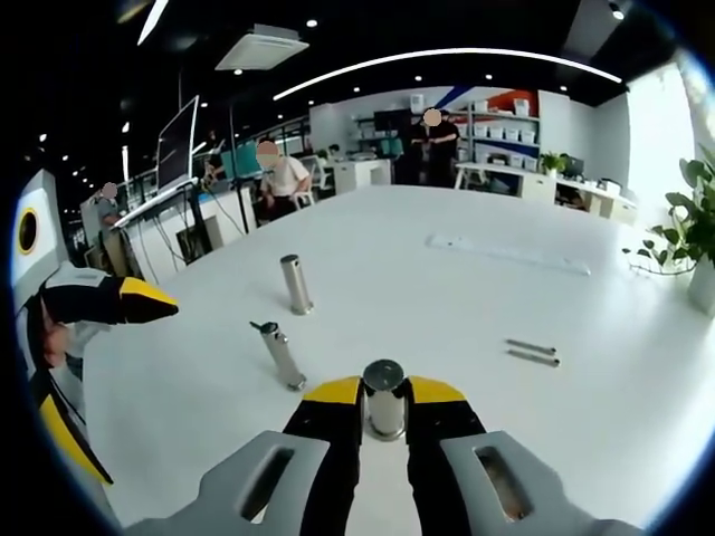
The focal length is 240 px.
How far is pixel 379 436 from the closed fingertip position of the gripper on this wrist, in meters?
0.05

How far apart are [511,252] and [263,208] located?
2276mm

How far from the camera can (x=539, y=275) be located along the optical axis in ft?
0.93

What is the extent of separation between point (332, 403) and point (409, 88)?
6337mm

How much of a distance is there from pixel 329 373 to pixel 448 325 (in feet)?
0.40

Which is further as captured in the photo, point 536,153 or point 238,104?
point 536,153

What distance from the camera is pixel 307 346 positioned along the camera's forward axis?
20.8 cm

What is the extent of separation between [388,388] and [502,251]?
347mm

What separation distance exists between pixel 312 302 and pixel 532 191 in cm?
287.6

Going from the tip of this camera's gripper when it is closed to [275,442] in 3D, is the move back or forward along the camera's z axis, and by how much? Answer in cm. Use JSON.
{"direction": "back", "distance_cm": 7.2}

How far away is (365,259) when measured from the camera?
0.36 metres

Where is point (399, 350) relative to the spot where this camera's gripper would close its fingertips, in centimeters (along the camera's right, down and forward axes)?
(2.0, 0.6, 7.3)

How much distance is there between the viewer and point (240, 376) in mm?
173

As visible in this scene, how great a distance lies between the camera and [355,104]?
4.92 meters

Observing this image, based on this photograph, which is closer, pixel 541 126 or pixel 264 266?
pixel 264 266

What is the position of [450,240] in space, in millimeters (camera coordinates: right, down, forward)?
(142, -57, 407)

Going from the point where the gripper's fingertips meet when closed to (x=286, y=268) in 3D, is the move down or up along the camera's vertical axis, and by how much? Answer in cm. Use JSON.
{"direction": "up", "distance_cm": 6.6}

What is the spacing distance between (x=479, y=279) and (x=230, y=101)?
2.08m

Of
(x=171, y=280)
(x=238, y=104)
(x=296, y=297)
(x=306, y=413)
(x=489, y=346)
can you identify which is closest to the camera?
(x=306, y=413)

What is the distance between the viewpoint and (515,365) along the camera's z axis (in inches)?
6.46

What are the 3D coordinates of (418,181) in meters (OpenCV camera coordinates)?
(0.824, -1.609, 3.909)

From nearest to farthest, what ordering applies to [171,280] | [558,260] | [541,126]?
[558,260]
[171,280]
[541,126]

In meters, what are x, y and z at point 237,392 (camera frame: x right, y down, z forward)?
(-0.114, 0.102, 0.158)

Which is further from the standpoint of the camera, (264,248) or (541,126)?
(541,126)

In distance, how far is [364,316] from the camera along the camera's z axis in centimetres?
24.3

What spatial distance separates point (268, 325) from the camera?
14.1cm

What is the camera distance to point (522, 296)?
0.24m
